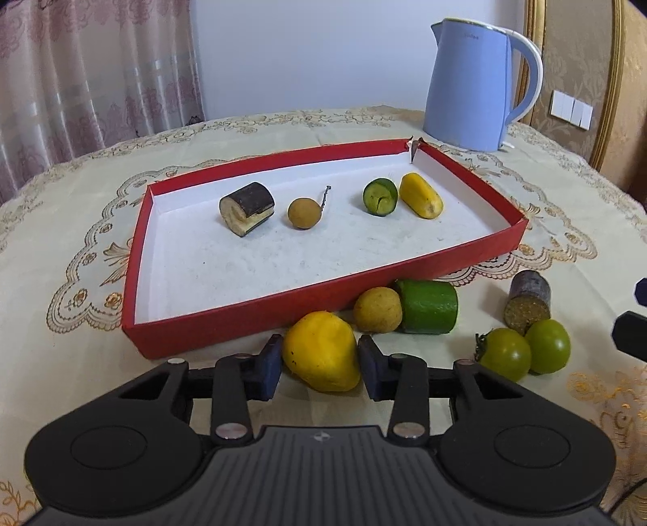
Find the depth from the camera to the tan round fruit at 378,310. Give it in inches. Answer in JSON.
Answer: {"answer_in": 6.7}
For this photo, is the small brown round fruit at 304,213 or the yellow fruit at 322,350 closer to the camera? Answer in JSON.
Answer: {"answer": "yellow fruit"}
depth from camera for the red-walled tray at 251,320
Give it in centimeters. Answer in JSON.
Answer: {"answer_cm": 16.6}
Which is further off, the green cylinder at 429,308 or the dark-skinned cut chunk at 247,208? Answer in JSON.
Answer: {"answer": "dark-skinned cut chunk"}
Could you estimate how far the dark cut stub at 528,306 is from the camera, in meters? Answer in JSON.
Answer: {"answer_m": 0.166}
